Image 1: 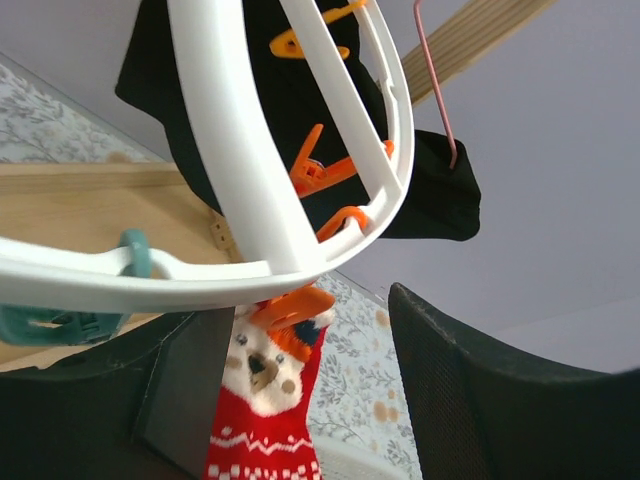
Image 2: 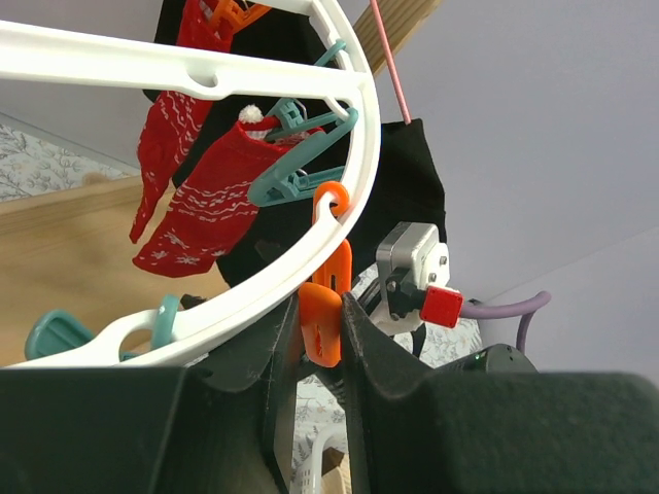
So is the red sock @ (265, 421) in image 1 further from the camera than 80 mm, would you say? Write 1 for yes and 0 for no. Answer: 1
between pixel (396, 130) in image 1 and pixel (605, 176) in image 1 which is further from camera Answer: Pixel (605, 176) in image 1 is further away.
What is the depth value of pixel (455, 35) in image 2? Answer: Looks like 494 mm.
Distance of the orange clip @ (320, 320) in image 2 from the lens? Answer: 139 mm or so.
